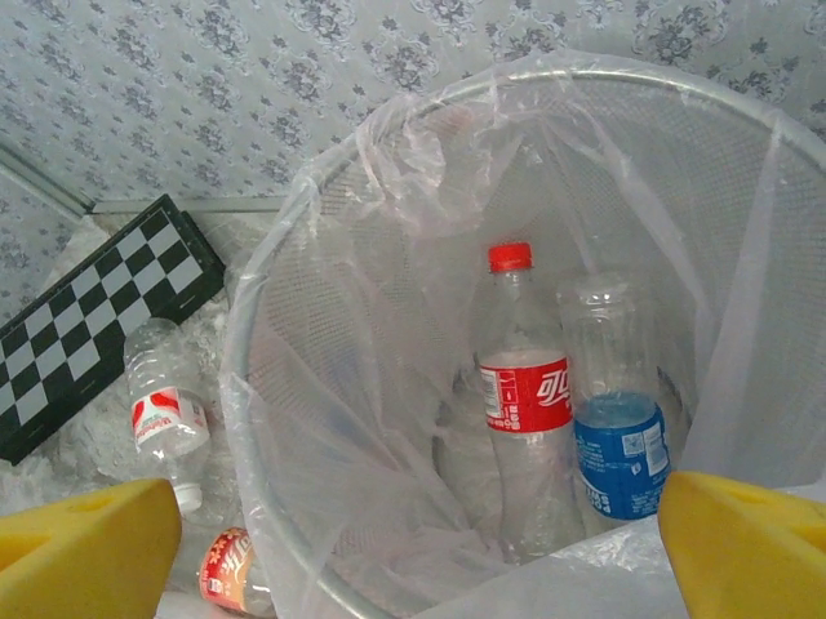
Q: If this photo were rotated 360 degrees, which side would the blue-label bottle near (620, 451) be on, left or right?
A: Right
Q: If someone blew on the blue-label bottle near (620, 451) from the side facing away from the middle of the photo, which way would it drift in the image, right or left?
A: Left
